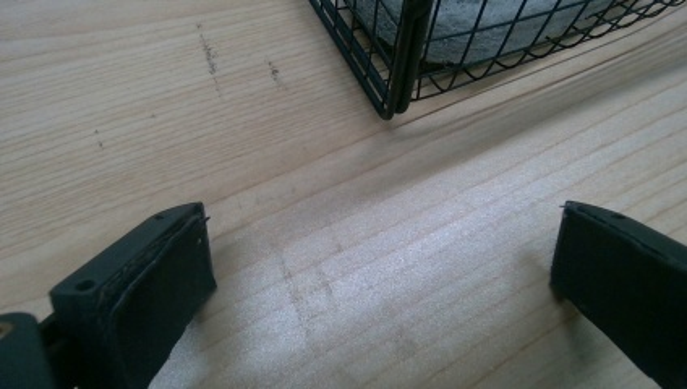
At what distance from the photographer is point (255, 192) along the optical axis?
0.361 feet

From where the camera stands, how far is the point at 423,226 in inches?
4.12

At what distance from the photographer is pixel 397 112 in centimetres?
10.7

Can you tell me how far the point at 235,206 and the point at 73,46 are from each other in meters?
0.101

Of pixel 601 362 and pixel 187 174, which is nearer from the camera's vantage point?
pixel 601 362

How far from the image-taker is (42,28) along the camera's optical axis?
14.1 centimetres

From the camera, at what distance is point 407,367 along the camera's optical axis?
8.8cm

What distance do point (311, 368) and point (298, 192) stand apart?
0.050m

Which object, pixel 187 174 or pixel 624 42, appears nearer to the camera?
pixel 187 174

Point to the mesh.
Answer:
[460,31]

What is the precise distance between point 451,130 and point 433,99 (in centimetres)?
1.4

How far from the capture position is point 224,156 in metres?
0.116

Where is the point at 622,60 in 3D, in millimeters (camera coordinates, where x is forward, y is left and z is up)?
(133, -107, 51)

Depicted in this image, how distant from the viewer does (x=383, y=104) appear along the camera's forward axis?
0.115 m

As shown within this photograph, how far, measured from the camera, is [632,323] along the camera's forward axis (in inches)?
2.66

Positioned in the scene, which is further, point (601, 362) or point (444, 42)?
point (444, 42)

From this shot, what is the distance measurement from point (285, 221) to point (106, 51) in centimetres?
10.4

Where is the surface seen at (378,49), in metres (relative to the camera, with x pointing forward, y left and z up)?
(0.119, -0.012, 0.049)
